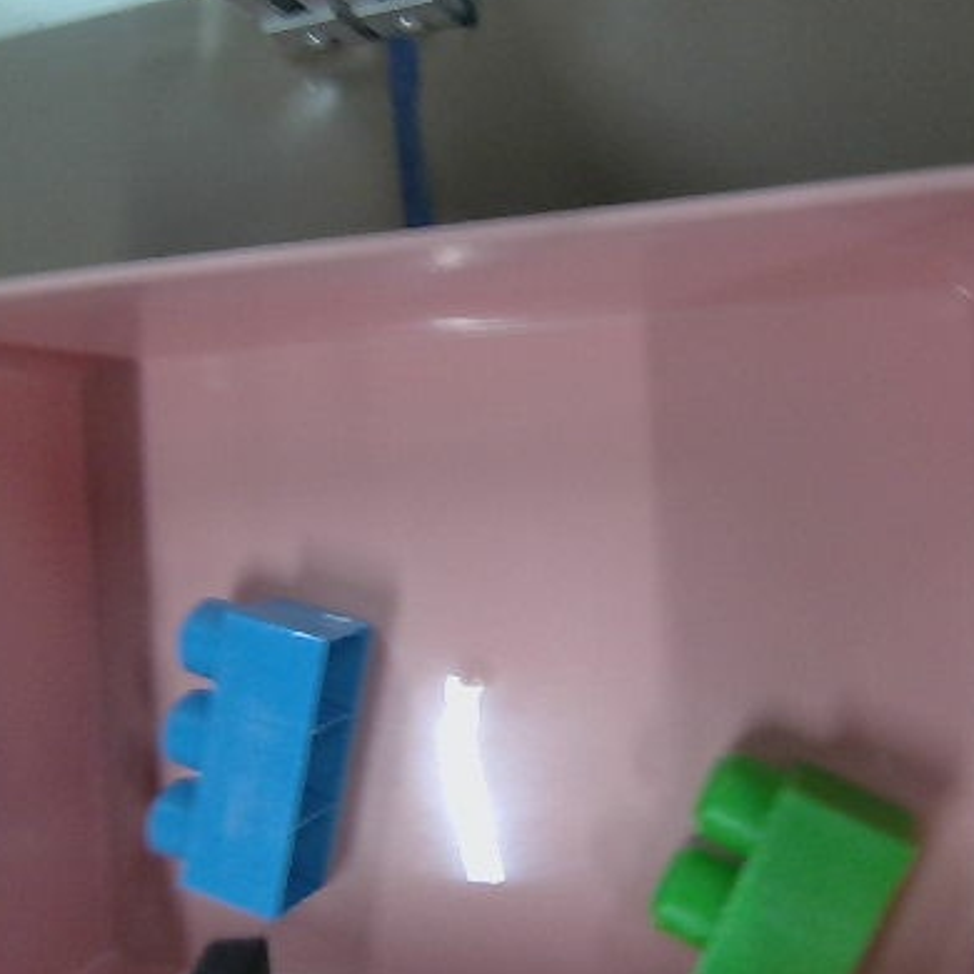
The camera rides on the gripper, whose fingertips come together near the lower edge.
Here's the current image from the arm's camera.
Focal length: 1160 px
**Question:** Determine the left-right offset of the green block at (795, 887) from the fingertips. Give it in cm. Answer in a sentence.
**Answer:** The lateral offset of the green block at (795, 887) from the gripper fingertips is 6.0 cm right.

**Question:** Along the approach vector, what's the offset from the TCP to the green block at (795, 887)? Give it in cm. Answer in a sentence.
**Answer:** The green block at (795, 887) lies ahead of the gripper tips, along the gripper axis, by 15.5 cm.

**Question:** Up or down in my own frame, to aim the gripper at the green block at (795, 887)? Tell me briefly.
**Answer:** You'd move down.

